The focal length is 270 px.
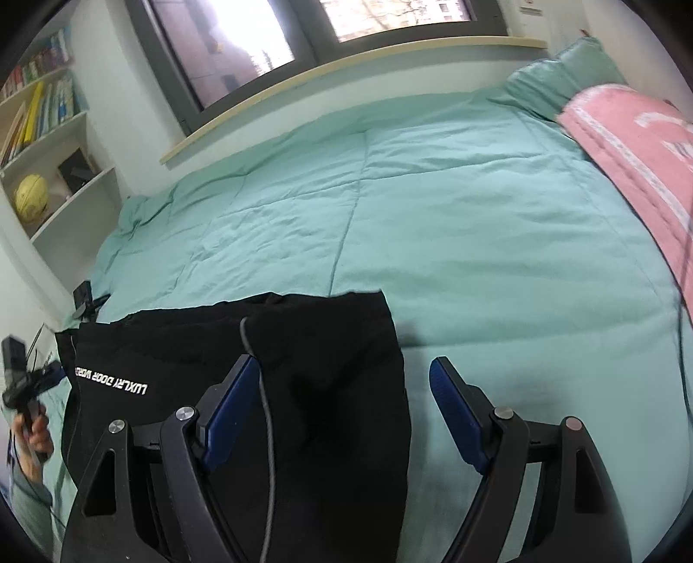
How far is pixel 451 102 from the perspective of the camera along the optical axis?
548 mm

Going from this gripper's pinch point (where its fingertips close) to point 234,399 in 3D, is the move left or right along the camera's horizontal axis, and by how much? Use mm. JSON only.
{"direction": "left", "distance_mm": 42}

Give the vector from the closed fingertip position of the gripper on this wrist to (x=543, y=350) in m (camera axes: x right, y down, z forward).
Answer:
(0.172, 0.018, 0.052)

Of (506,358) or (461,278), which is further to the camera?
(461,278)

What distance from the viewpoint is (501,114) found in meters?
0.465

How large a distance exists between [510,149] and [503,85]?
0.222 m

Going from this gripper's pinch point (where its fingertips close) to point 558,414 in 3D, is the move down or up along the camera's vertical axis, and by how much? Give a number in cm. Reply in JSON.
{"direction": "down", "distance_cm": 6.2}

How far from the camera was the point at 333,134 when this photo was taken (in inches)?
25.49

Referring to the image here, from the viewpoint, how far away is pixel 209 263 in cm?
47.4

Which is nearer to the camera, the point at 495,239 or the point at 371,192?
the point at 495,239

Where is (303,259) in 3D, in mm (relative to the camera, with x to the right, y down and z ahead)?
(-62, -42, 385)

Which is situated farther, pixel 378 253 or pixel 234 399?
pixel 378 253

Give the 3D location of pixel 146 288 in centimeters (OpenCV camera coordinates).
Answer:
(-48.4, 0.0, 51.7)

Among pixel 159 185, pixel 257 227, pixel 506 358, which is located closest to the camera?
pixel 506 358

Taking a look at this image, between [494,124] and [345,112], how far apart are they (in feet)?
1.365

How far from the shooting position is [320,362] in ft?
0.622

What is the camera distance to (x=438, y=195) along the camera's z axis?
0.381m

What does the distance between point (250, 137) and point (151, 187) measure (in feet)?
1.850

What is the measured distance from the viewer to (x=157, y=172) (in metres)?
0.839

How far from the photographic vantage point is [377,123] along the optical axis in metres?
0.606

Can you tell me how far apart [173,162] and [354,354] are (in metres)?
1.071

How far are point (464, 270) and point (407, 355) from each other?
121 millimetres

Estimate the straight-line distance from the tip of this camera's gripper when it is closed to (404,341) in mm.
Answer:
125

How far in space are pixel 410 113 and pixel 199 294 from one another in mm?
658

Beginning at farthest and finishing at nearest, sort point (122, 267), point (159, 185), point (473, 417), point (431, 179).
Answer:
point (159, 185) > point (122, 267) > point (431, 179) > point (473, 417)

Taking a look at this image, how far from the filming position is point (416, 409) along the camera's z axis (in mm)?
187

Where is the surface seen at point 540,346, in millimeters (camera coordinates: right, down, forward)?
(172, 51, 185)
